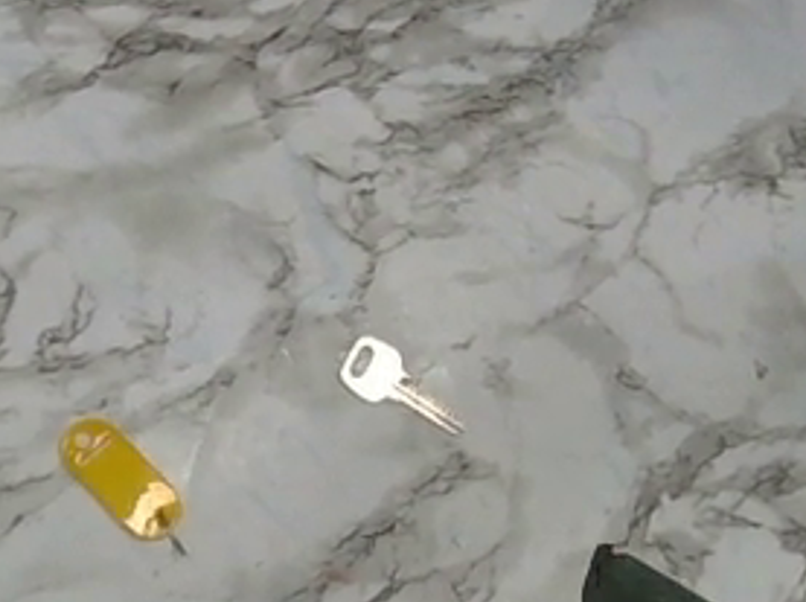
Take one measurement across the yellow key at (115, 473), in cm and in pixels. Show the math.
Actual size ≈ 4.9 cm
Opposite edges: (69, 427), (170, 528)
Apparent size = √((170 - 69)² + (528 - 427)²) = 143 px
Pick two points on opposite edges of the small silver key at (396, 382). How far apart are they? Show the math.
Actual size ≈ 4.3 cm
Opposite edges: (348, 358), (447, 408)
Apparent size = √((447 - 348)² + (408 - 358)²) = 111 px
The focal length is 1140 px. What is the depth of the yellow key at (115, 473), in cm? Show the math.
Depth = focal length · actual size / apparent size = 1140 · 4.9 / 143 = 39.1 cm
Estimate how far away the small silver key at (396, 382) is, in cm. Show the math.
Depth = focal length · actual size / apparent size = 1140 · 4.3 / 111 = 44.2 cm
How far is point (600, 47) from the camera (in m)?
0.52
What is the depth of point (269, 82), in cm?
45.3
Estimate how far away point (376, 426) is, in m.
0.43
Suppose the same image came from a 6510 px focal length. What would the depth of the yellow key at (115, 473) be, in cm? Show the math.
Depth = focal length · actual size / apparent size = 6510 · 4.9 / 143 = 223.1 cm
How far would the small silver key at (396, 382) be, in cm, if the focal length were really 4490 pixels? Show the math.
Depth = focal length · actual size / apparent size = 4490 · 4.3 / 111 = 173.9 cm
